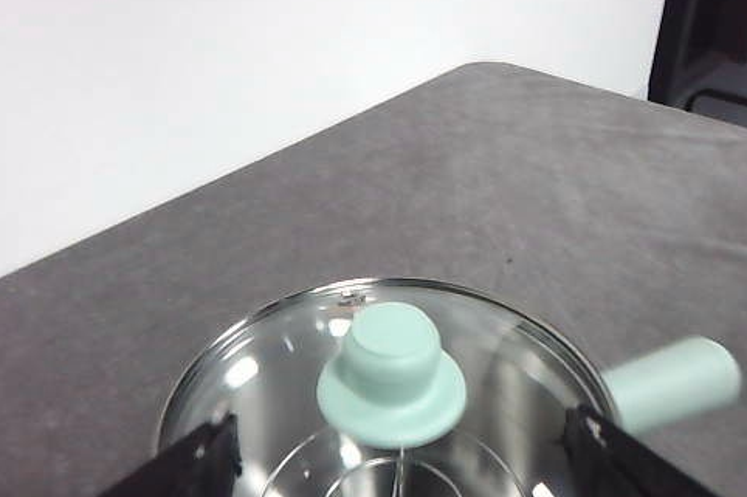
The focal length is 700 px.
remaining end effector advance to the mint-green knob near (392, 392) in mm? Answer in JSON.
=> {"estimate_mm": 85}
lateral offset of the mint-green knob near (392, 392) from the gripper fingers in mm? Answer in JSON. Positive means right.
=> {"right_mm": -4}
